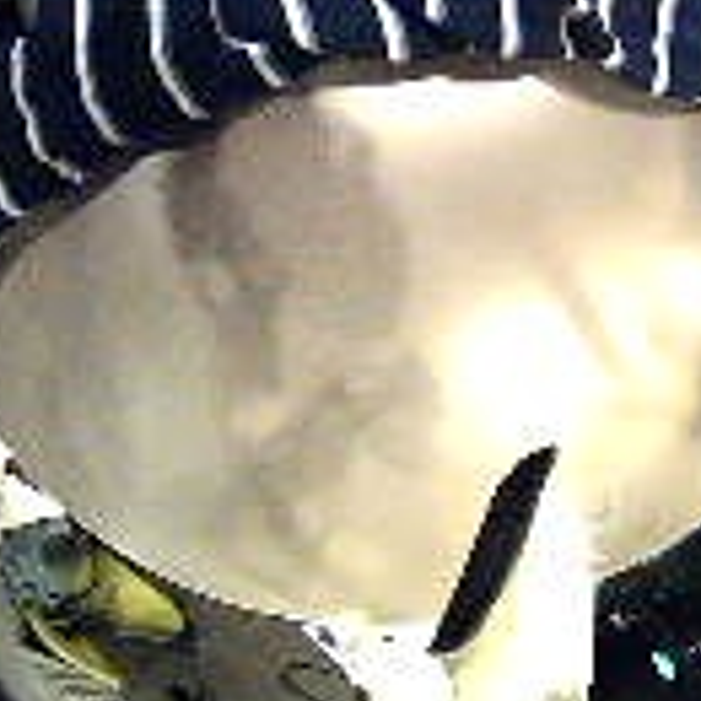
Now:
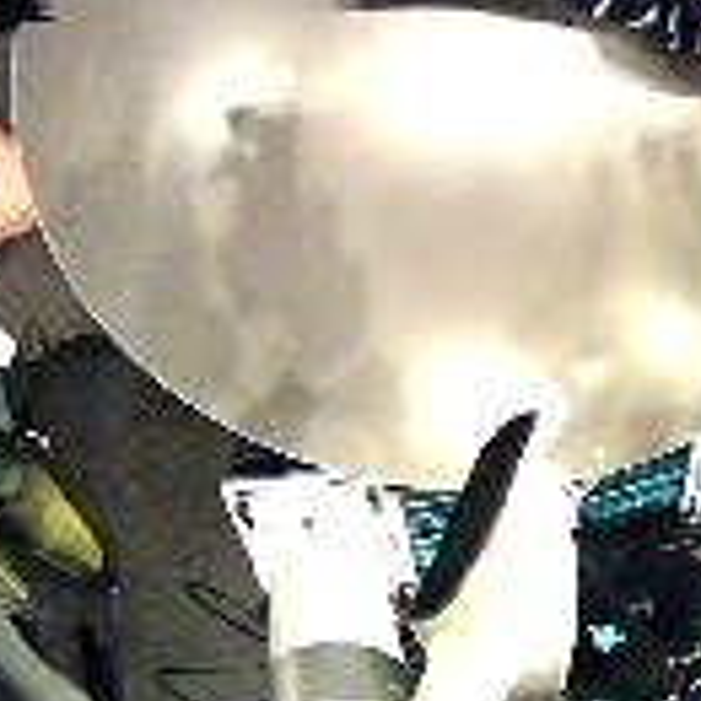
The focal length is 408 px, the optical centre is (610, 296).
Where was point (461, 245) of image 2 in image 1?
[467, 438]
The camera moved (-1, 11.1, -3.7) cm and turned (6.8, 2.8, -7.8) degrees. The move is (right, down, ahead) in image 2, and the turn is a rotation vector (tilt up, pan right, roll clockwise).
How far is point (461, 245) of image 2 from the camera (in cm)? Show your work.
Match in image 1: (467, 438)
Lens distortion: too large to triangulate
Depth by eye ≈ 21.6 cm
